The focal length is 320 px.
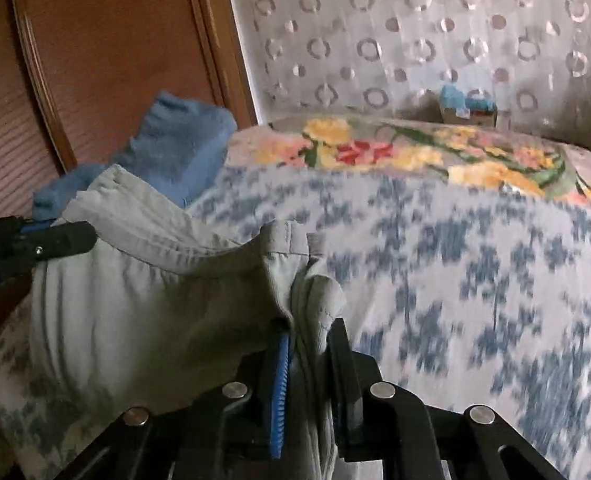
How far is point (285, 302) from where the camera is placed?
11.6 centimetres

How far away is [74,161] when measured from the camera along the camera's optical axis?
27.73 inches

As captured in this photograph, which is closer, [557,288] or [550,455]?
[550,455]

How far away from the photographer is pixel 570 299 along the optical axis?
209mm

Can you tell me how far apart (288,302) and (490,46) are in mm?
1902

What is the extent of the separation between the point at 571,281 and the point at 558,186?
775 millimetres

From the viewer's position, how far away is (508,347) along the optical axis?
0.642 ft

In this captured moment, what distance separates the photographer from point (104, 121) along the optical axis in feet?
2.533

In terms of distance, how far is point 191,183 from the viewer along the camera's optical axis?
0.370 metres

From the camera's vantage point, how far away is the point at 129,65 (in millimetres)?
797

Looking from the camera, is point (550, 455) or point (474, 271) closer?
point (550, 455)

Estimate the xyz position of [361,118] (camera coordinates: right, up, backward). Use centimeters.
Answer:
(26.2, 49.0, -124.1)

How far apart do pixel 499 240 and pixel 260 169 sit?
0.355 meters

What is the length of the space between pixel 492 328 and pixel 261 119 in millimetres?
2242

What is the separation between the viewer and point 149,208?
0.629 feet

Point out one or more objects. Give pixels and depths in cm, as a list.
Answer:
- floral bed [494, 289]: 24.1 cm

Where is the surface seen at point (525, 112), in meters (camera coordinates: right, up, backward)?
(1.262, 0.728, -1.397)

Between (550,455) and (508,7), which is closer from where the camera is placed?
(550,455)
